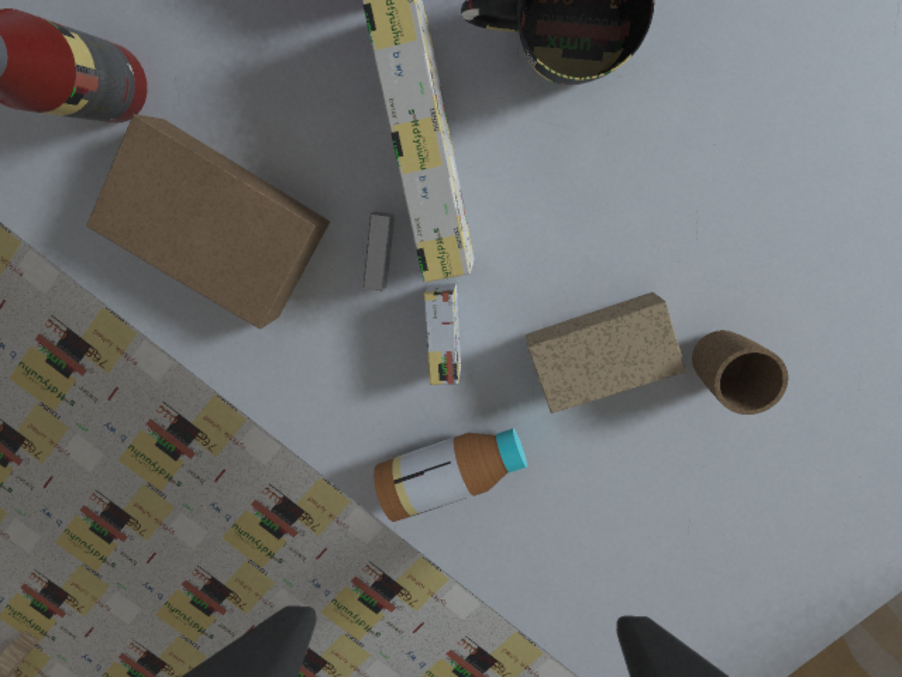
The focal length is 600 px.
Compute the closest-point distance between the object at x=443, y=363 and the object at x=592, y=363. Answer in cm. 4.8 cm
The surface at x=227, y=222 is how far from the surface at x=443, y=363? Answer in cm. 16.9 cm
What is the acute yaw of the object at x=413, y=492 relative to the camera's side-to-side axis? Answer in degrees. 22°
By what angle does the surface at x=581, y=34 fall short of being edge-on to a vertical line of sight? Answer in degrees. 90°
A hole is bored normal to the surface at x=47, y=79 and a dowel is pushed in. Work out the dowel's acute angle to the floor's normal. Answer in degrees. 62°
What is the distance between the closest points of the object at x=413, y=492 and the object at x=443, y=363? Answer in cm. 4.5 cm
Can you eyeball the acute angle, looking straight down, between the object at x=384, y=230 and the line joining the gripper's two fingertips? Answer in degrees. 82°
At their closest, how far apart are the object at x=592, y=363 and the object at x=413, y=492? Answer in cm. 3.1 cm
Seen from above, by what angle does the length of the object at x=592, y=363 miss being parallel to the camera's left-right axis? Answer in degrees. 20°
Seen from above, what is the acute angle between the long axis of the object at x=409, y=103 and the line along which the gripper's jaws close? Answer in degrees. 78°
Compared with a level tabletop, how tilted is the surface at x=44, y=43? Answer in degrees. 63°
